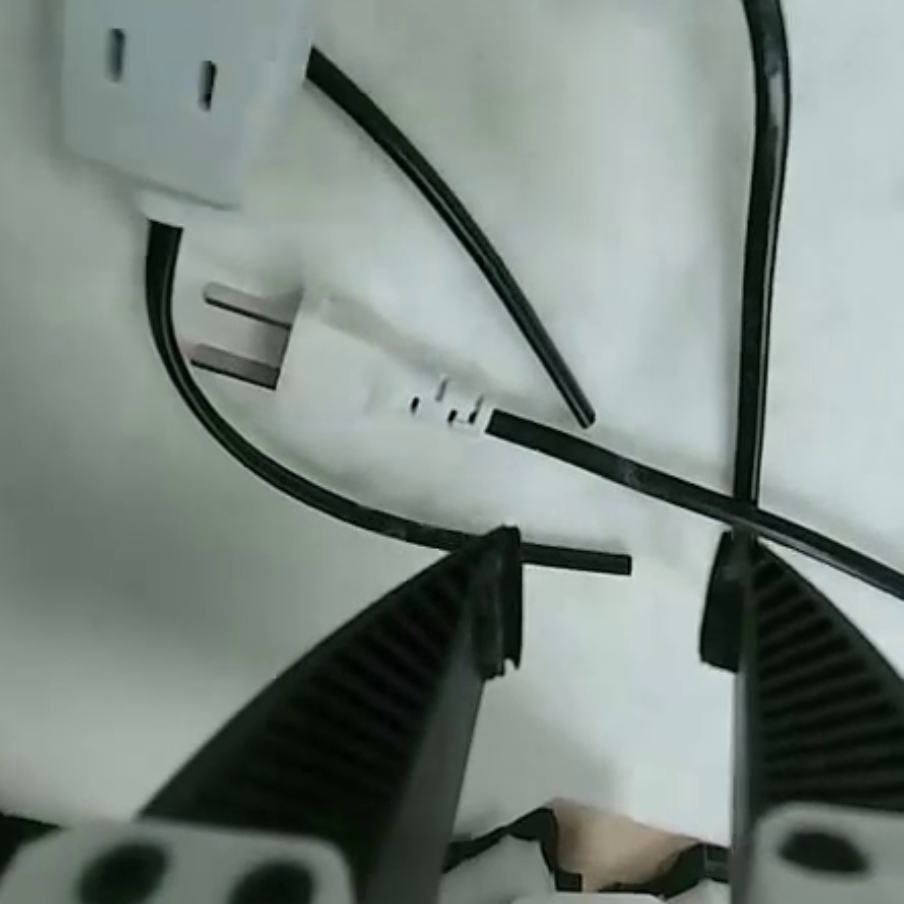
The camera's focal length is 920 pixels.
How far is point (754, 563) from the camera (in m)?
0.122
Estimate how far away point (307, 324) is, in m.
0.157
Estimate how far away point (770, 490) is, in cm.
18.4
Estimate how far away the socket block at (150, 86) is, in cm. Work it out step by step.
Actual size ≈ 3.2 cm
Opposite edges: (59, 86), (297, 86)
Size in the image = 297 − 59 = 238 px
Distance = focal length × actual size ÷ size in the image = 920 × 3.2 ÷ 238 = 12.4 cm
